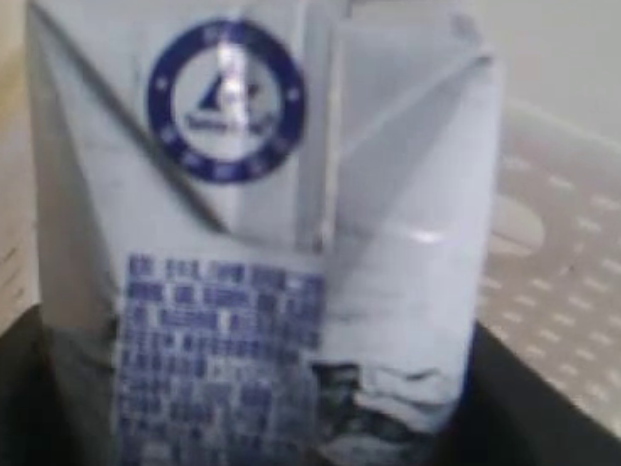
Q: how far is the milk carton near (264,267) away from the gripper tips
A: 1.9 inches
